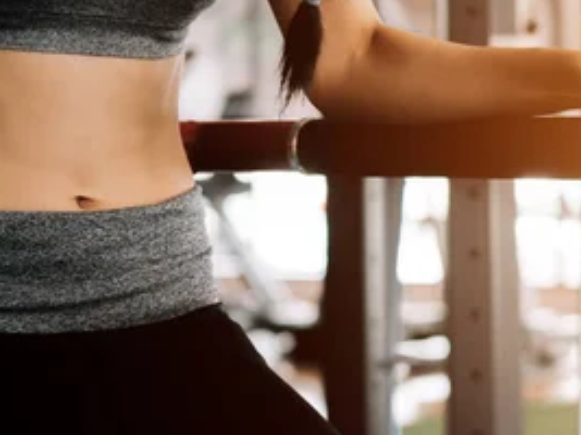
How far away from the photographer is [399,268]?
9.44 ft

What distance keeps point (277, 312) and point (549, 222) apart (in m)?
2.33

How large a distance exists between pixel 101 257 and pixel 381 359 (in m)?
1.47

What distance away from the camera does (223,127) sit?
4.40ft

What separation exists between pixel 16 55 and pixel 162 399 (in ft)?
0.87

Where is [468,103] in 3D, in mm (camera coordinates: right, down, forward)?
(138, -88, 1062)

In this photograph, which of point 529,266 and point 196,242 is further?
point 529,266

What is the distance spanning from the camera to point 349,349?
236cm

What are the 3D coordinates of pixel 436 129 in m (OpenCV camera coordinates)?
(0.11, -0.07, 1.02)

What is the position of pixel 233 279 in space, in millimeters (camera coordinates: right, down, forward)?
(-424, 466, 10294)

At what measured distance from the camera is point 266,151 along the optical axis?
1.26 meters

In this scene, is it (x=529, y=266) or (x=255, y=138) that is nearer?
(x=255, y=138)

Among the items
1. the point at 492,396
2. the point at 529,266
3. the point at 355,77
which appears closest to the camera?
the point at 355,77

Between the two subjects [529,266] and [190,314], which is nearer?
[190,314]

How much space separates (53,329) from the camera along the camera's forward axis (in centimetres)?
95

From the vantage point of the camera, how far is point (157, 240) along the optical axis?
1043 mm

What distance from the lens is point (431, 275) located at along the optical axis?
30.5ft

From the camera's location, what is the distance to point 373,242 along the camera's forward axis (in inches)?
89.6

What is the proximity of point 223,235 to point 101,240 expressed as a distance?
585 centimetres

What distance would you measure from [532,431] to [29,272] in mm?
4537

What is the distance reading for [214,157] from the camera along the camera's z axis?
4.42 ft

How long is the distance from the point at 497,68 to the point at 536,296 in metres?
8.01

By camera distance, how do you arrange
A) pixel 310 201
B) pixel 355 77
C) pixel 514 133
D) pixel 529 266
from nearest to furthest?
pixel 514 133, pixel 355 77, pixel 529 266, pixel 310 201
